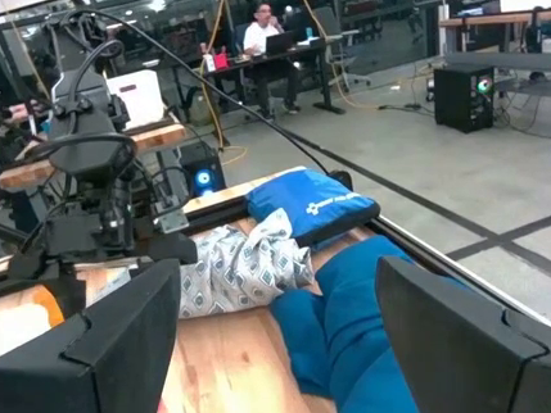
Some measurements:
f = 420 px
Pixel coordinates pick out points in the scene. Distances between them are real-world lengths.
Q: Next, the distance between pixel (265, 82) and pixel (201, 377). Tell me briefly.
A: Between pixel (265, 82) and pixel (201, 377), the distance is 4.52 metres.
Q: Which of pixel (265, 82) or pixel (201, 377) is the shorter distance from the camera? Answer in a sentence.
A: Weighing pixel (265, 82) against pixel (201, 377) for camera distance, the nearer is pixel (201, 377).
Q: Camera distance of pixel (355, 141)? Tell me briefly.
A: The distance from the camera to pixel (355, 141) is 3.78 metres.
